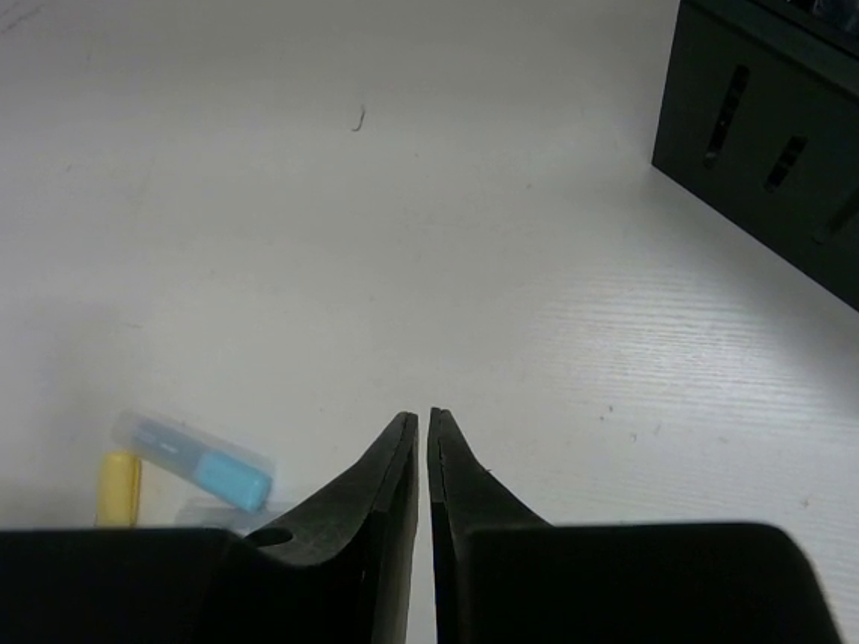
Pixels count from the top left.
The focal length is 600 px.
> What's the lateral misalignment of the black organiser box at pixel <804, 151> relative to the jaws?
147mm to the right.
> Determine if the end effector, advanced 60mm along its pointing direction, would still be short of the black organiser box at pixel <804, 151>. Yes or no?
yes
